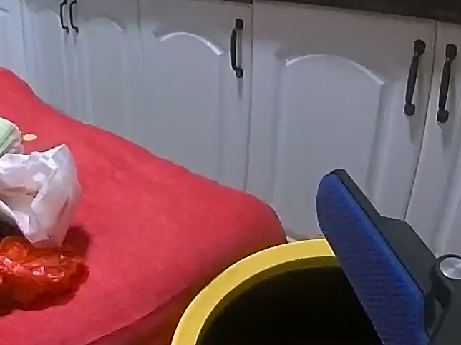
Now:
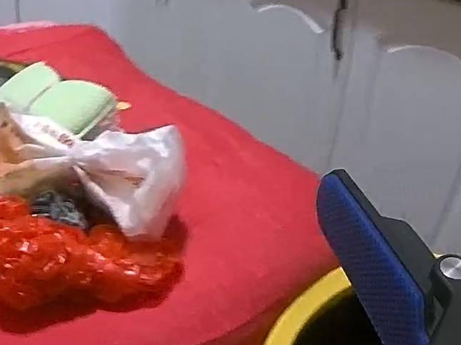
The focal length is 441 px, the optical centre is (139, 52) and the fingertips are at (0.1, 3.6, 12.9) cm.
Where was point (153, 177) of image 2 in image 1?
[46, 187]
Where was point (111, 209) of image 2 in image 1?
[15, 221]
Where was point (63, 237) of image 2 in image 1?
out of view
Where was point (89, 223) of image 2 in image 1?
[0, 236]
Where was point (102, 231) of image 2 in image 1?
[10, 241]
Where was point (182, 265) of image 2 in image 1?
[85, 265]
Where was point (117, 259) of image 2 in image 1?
[24, 262]
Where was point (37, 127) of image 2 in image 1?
out of view
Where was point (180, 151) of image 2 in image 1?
[70, 164]
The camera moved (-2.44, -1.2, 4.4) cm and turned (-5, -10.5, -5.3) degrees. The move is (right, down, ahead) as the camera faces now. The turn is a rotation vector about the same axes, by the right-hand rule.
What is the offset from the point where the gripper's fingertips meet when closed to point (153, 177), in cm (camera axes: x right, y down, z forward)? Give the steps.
In image 1: (46, 187)
Lens distortion: too large to triangulate
Depth ≈ 26.2 cm
Right of the camera ≈ 0.8 cm
Down from the camera ≈ 7.6 cm
Offset = (right, down, depth) − fingertips = (0.8, 7.6, 26.2) − (0.1, 3.6, 12.9) = (0.7, 4.0, 13.3) cm
Between the fingers? no
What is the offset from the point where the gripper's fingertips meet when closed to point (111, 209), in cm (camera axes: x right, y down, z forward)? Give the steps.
In image 1: (15, 221)
Lens distortion: too large to triangulate
Depth ≈ 27.2 cm
Right of the camera ≈ -1.8 cm
Down from the camera ≈ 10.2 cm
Offset = (right, down, depth) − fingertips = (-1.8, 10.2, 27.2) − (0.1, 3.6, 12.9) = (-1.9, 6.6, 14.3) cm
Between the fingers? no
